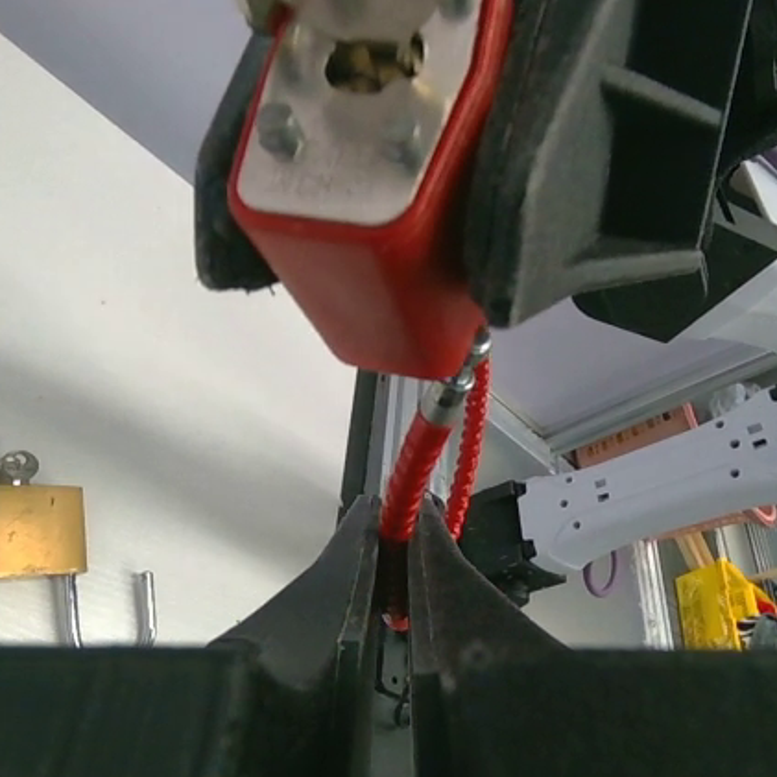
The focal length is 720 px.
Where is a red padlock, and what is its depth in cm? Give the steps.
Location: (349, 183)
Edges: (240, 149), (469, 171)
Size in pixels = √((469 - 240)² + (171 - 149)²) = 230 px
Real size ≈ 1.9 cm
Distance from the camera = focal length · real size / size in pixels = 720 · 1.9 / 230 = 5.9 cm
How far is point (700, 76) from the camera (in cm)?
11.3
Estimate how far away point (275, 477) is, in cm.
56.5
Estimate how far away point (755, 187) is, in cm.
26.4
